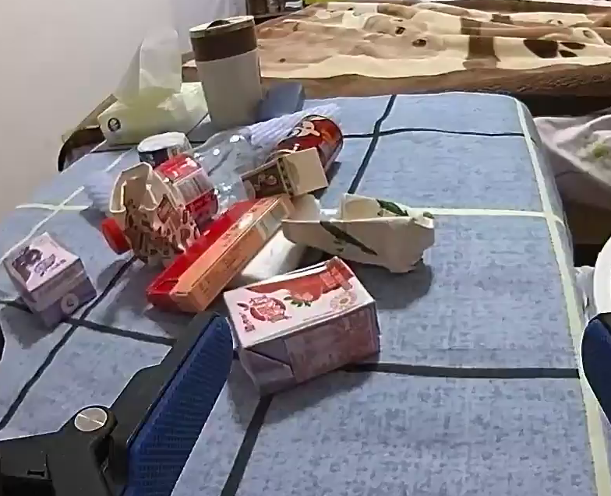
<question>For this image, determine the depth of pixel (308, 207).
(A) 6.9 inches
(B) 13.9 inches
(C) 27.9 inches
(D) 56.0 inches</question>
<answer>(B) 13.9 inches</answer>
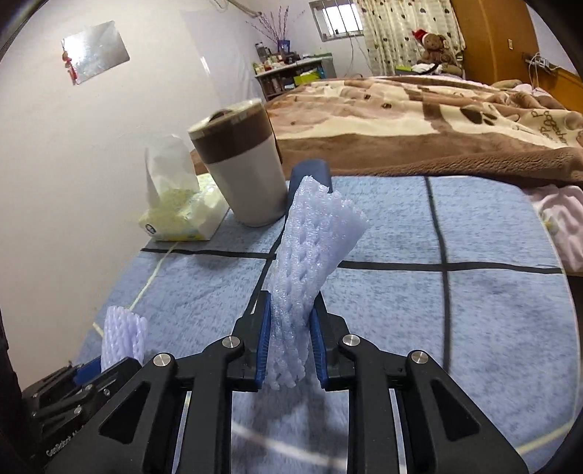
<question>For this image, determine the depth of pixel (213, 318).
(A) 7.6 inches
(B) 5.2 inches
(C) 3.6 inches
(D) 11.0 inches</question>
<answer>(A) 7.6 inches</answer>
